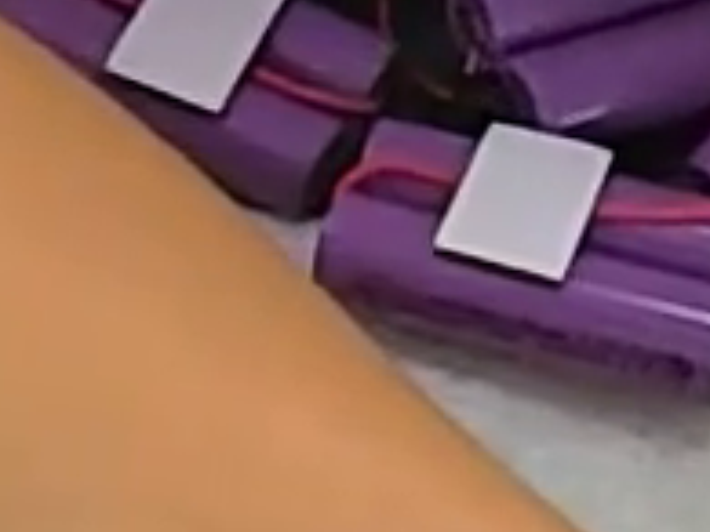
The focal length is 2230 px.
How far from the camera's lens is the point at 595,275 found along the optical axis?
342 mm

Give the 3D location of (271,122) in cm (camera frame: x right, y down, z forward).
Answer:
(-1.4, -2.4, 36.6)

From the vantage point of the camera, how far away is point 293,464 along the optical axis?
283 millimetres

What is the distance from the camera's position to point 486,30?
14.46 inches

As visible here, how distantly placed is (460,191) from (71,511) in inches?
3.42

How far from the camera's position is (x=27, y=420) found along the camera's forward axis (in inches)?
11.64

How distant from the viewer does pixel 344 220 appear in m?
0.349

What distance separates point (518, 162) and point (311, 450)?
0.277 feet

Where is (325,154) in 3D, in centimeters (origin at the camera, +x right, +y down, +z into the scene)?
(-0.5, -1.8, 36.6)

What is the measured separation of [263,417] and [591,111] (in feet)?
0.336

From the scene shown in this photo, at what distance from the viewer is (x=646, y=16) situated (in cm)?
37.2

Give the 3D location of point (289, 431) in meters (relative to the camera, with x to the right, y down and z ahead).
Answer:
(-0.008, 0.021, 0.286)

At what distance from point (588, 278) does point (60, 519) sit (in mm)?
93

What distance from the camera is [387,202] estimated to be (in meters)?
0.350

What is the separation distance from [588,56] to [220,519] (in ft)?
0.397

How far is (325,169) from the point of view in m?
0.364

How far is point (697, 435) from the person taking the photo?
0.342 meters
